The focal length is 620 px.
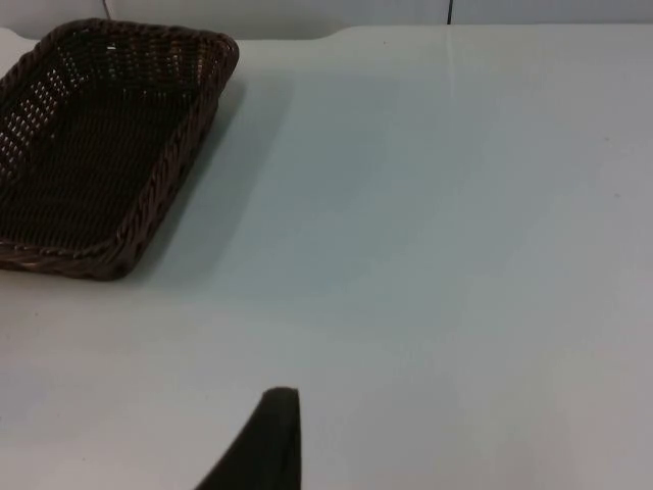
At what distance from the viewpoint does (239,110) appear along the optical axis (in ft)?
2.061

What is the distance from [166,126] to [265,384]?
11.57 inches

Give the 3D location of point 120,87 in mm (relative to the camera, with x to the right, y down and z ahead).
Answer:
(-208, -179, 638)

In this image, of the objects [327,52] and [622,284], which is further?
[327,52]

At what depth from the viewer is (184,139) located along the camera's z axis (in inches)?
20.11

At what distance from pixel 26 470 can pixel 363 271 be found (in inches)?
10.62

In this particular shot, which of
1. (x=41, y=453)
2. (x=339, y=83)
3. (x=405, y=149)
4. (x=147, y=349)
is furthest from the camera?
(x=339, y=83)

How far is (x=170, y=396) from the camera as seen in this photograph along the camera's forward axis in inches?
16.84

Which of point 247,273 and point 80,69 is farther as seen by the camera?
point 80,69

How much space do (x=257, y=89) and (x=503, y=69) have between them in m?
0.258

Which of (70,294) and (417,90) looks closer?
(70,294)

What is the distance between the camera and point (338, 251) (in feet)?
1.655

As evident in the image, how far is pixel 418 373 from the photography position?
0.431 m

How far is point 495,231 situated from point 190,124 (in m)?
0.267

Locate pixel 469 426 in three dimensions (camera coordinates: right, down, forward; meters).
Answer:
(0.094, 0.106, 0.405)

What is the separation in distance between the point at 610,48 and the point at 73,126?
0.561 meters

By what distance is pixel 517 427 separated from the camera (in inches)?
15.88

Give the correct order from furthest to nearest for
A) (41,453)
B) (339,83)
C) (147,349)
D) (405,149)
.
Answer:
(339,83) > (405,149) > (147,349) > (41,453)

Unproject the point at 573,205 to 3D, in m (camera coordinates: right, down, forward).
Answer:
(0.209, -0.048, 0.527)

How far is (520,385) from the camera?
0.422 metres

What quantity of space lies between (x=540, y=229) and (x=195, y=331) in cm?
28.8

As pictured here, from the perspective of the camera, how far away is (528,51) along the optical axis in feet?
2.218

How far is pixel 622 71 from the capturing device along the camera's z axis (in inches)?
25.41
